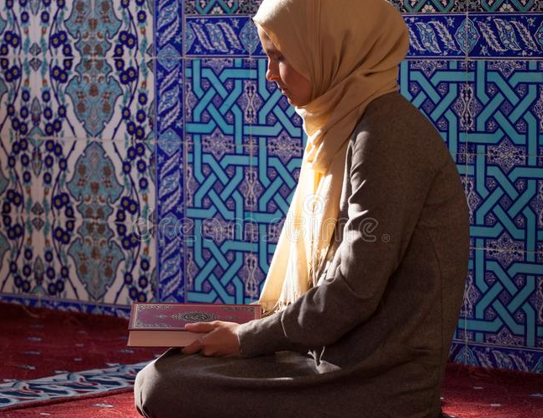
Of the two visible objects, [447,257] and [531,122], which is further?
[531,122]

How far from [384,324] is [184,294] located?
6.25 feet

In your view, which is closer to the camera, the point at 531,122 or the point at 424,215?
the point at 424,215

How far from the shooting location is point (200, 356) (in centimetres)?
291

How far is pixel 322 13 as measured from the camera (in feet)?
9.17

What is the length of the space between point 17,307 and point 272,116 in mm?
1518

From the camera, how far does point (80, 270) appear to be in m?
4.80

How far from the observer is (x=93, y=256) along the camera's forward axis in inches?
187

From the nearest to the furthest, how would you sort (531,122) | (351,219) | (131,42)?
(351,219), (531,122), (131,42)

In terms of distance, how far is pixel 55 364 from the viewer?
3.96 metres

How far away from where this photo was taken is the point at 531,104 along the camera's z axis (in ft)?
12.3

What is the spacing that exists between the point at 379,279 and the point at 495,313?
4.37 feet

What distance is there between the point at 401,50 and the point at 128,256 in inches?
83.0

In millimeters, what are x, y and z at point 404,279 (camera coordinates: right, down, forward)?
(320, 169, 2741)

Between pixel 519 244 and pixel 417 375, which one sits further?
pixel 519 244

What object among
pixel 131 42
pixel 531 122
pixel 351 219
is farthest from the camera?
pixel 131 42

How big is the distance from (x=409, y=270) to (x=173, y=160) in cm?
194

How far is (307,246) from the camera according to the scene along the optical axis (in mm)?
3009

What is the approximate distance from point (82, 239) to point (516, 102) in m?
1.95

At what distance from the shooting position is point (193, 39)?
4377mm

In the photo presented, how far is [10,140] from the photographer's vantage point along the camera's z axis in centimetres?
491

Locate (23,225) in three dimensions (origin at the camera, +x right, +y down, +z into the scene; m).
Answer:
(-1.08, 0.07, 4.94)

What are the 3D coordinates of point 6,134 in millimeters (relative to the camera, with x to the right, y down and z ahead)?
(-1148, -324, 4921)
